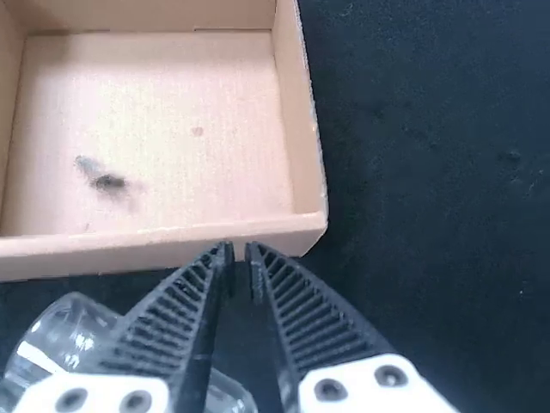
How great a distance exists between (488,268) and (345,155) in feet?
0.317

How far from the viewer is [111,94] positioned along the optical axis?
223 millimetres

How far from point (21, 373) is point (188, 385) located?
9.9cm

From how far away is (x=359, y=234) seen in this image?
20.8 centimetres

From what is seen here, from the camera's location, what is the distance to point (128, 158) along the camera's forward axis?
0.687 ft

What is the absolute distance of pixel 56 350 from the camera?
0.477 ft

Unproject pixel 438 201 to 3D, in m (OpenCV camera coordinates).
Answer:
(0.094, 0.000, 0.219)

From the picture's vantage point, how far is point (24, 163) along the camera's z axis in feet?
0.672

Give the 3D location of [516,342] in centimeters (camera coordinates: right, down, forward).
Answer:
(12.3, 7.0, 19.5)

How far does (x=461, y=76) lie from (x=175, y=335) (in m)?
0.242

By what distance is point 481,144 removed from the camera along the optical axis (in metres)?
0.234

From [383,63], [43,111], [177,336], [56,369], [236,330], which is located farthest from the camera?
[383,63]

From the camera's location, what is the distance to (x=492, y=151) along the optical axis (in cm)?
23.3

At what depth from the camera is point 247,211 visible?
0.202m

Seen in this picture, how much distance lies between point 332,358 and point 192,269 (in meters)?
0.048

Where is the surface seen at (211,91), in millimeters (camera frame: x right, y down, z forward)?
(-34, -64, 227)

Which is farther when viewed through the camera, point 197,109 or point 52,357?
point 197,109

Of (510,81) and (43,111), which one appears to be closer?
(43,111)

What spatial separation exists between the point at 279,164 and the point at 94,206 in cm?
9.8

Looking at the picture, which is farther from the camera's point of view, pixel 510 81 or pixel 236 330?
pixel 510 81

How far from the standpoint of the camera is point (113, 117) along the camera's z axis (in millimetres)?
217

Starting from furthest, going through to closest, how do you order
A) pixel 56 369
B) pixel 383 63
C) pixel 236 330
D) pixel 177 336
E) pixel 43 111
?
1. pixel 383 63
2. pixel 43 111
3. pixel 236 330
4. pixel 56 369
5. pixel 177 336

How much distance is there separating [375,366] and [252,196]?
134mm
